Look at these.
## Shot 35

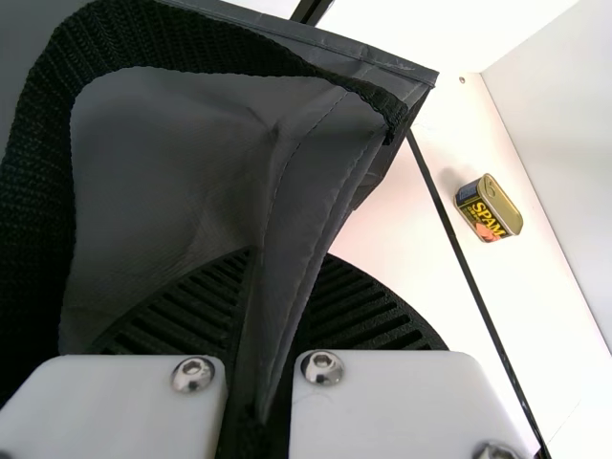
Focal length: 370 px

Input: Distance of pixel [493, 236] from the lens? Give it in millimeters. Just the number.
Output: 550
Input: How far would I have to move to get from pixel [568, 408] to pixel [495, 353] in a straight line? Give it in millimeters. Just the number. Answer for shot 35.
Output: 173
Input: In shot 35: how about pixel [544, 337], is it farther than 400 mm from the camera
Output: Yes
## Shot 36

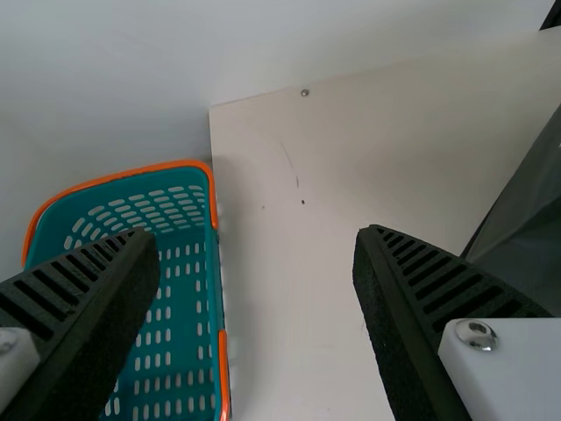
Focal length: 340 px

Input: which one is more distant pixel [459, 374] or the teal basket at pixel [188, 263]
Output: teal basket at pixel [188, 263]
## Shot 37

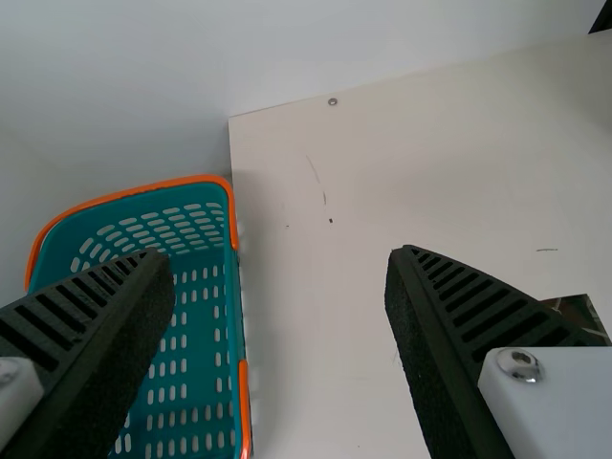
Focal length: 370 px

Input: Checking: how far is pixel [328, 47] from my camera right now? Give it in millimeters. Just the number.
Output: 505
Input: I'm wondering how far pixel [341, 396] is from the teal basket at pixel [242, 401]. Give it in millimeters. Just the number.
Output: 106
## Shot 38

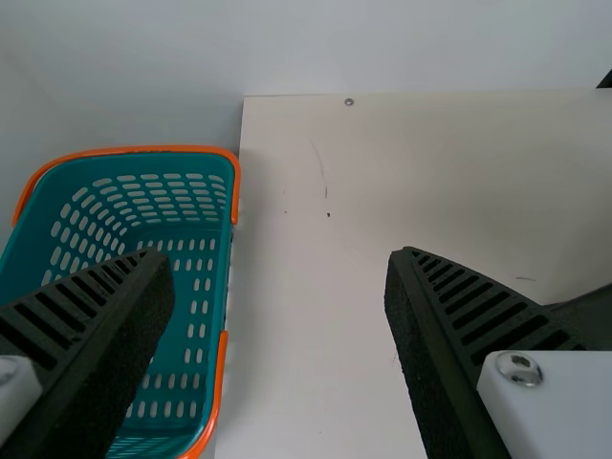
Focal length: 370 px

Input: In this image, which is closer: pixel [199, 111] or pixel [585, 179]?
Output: pixel [585, 179]
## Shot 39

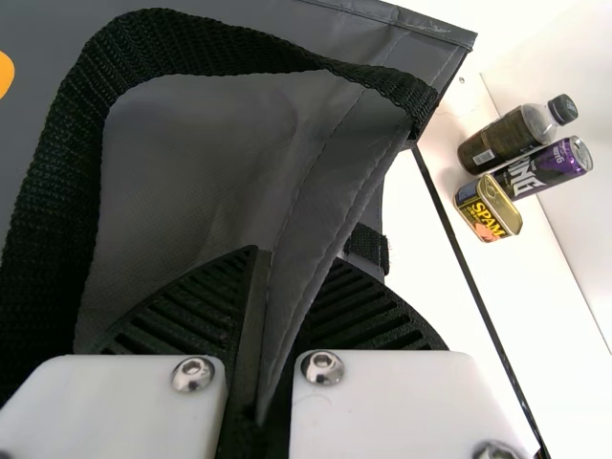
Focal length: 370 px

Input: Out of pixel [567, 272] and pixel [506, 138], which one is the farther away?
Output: pixel [567, 272]
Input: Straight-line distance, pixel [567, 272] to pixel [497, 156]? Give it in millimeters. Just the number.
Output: 292
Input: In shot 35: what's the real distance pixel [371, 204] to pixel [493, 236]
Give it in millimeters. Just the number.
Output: 218
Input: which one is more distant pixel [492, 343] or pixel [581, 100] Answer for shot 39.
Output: pixel [581, 100]
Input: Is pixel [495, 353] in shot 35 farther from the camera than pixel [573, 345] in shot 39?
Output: No
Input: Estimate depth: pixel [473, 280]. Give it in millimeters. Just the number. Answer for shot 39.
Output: 523
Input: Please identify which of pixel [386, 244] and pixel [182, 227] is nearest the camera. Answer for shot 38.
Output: pixel [386, 244]
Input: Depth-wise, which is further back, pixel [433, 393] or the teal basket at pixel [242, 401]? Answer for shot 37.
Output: teal basket at pixel [242, 401]
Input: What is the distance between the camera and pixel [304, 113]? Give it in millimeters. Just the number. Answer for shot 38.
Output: 568
